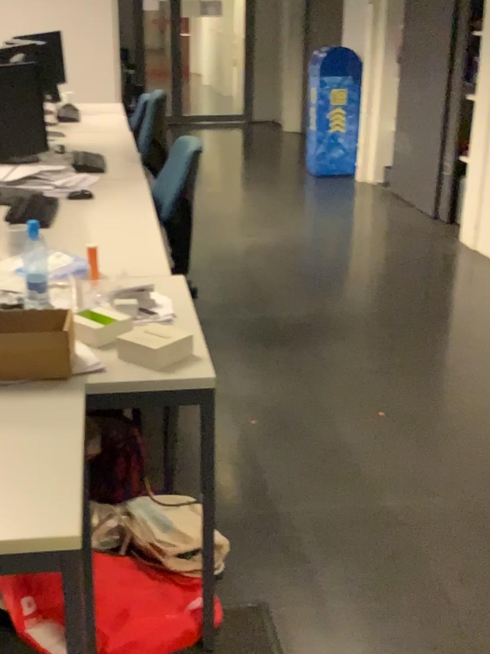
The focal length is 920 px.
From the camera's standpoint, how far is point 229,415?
3.51 m

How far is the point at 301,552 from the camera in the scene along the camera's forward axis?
263 centimetres

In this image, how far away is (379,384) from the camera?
3790 mm

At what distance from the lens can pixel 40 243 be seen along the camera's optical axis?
9.45ft

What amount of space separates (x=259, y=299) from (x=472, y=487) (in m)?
2.04

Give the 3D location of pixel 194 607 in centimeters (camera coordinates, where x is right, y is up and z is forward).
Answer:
(-12, -69, 222)

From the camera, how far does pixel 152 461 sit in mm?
3081

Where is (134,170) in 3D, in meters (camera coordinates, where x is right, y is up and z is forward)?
(-0.51, 0.73, 4.29)

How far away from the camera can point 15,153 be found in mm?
3792

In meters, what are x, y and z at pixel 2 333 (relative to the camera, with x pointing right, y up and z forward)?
(-0.53, -0.01, 1.97)

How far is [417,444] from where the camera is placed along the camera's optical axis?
10.8 ft

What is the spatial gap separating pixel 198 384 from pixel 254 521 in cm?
94

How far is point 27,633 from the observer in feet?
7.09

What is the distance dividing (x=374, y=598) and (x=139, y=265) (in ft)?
4.03

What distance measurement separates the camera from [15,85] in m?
3.81
